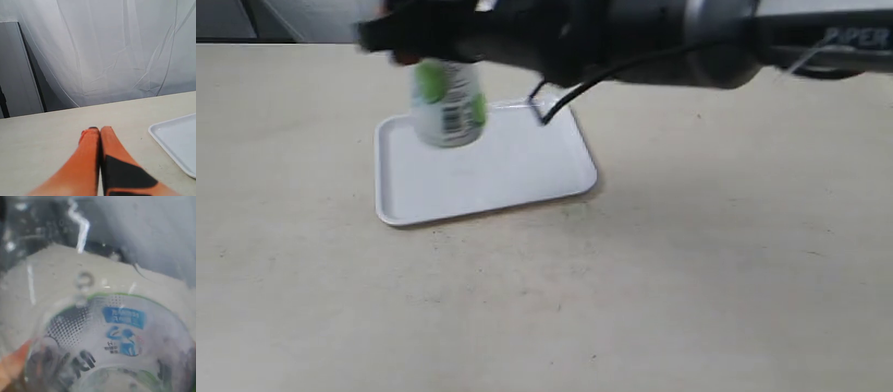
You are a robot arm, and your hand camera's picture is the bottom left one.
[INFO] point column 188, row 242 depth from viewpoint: 47 centimetres
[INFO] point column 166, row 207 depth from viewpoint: 44 centimetres
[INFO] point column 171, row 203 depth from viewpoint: 43 centimetres
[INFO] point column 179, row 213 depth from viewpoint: 44 centimetres
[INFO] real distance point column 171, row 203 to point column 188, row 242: 10 centimetres
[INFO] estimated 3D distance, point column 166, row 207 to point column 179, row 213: 3 centimetres
